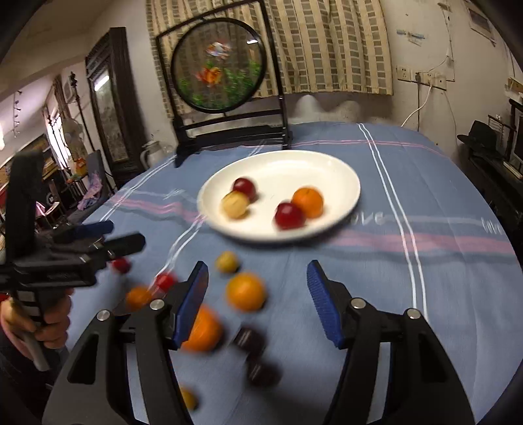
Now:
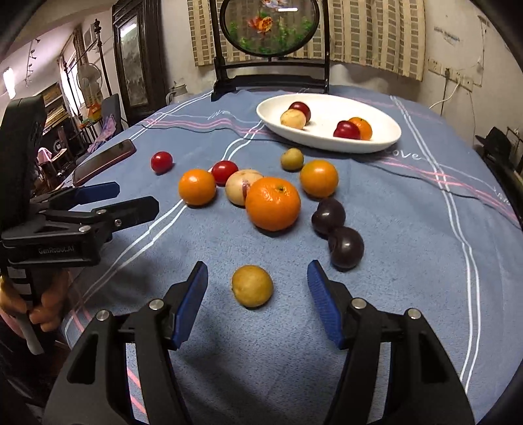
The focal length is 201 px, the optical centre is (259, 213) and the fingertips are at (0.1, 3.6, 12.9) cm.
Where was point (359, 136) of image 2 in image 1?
[304, 216]
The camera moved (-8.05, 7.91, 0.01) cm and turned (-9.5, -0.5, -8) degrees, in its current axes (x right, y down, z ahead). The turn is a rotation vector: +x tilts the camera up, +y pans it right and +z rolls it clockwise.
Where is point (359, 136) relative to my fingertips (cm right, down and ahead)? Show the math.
Same point in image 1: (304, 216)
Lens distortion: too large to triangulate
Depth by eye: about 23.2 cm
Right of the camera: about 13.5 cm
Down from the camera: about -10.4 cm
Offset = (right, down, depth) - fingertips = (13.5, -10.4, 23.2) - (0.1, 3.6, 12.9) = (13.4, -14.0, 10.3) cm
Would closing now pinch that exact spot? no
